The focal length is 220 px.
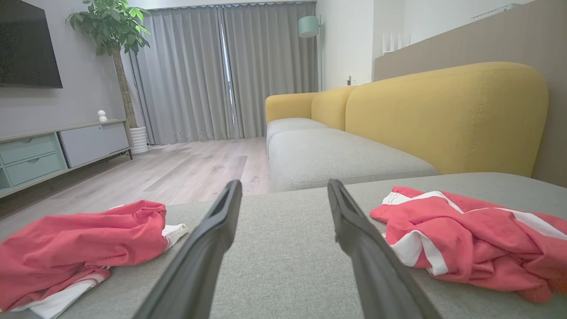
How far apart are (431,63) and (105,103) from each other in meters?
3.50

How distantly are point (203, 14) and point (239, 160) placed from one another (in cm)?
256.9

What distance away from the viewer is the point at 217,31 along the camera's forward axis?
10.911 ft

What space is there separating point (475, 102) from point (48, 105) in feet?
10.37

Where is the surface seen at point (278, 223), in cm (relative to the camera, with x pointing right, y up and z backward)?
(-0.8, -9.1, -36.7)

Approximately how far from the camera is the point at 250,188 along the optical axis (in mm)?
1559

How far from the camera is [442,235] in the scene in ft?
0.72

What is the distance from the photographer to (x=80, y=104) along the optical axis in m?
2.33

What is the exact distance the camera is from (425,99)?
848 millimetres

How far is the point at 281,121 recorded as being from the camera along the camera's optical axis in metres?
2.61

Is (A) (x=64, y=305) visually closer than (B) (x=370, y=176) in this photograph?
Yes

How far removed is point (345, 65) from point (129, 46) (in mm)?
2624

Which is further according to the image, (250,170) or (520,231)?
(250,170)

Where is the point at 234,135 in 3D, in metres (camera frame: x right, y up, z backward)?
(-0.858, 0.585, -3.789)

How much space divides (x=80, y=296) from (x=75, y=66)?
317.0cm

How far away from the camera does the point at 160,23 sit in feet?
10.55

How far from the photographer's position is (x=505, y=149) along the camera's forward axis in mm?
674

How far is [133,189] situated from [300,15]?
342.8 centimetres

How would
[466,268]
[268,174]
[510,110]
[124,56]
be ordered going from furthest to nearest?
[124,56] > [268,174] > [510,110] > [466,268]

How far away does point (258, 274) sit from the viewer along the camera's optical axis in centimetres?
26.4

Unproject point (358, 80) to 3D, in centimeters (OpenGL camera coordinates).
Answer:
(73.9, 87.8, -213.4)

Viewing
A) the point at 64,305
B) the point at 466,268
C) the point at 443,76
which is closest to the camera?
the point at 466,268

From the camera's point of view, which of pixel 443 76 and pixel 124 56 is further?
pixel 124 56
